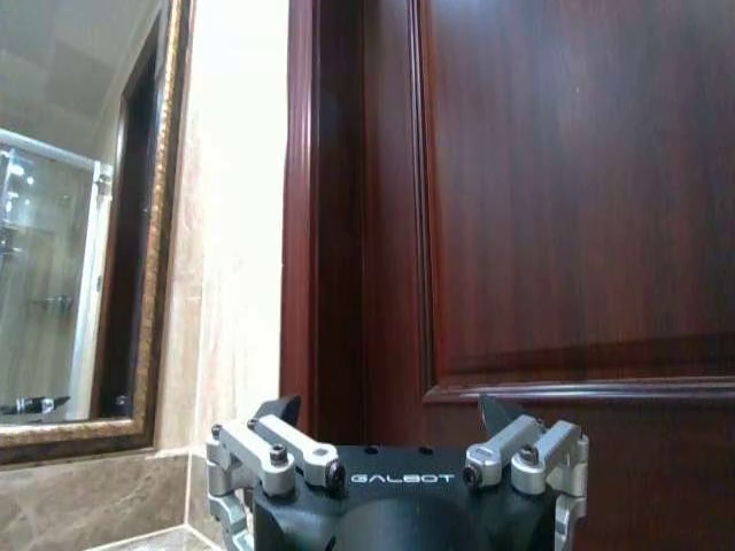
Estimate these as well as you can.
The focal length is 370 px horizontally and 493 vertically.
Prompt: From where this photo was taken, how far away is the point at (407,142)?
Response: 618 mm

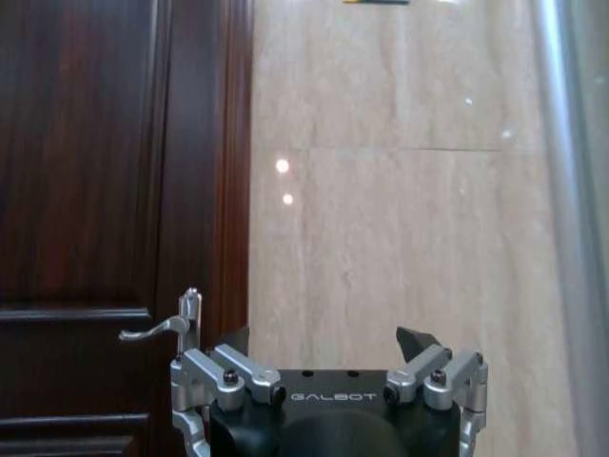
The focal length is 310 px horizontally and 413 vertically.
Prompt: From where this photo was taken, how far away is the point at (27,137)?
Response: 588 mm

